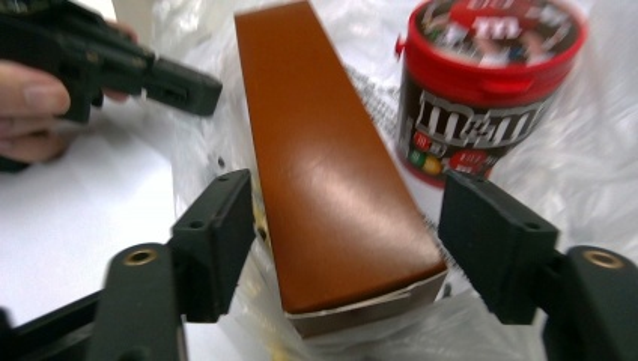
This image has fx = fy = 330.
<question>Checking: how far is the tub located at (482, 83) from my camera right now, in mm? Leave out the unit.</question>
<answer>116</answer>
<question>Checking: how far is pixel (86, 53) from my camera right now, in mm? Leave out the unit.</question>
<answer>159</answer>
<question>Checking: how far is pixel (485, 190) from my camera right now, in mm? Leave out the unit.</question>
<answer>84</answer>
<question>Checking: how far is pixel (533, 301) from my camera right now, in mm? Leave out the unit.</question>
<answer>71</answer>
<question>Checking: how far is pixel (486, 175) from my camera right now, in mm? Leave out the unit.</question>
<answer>155</answer>
